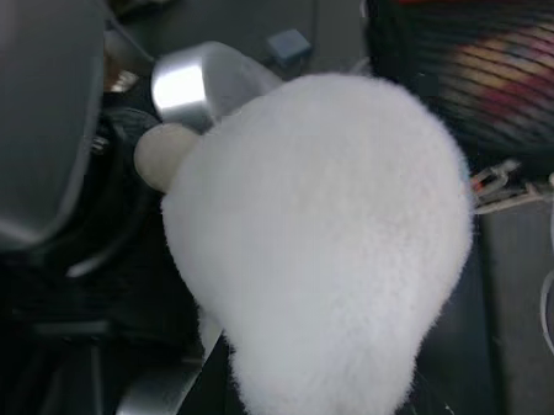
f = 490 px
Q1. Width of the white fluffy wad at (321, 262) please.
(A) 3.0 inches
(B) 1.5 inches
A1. (B)

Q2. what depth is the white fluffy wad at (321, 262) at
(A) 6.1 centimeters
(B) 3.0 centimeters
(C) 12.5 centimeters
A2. (A)

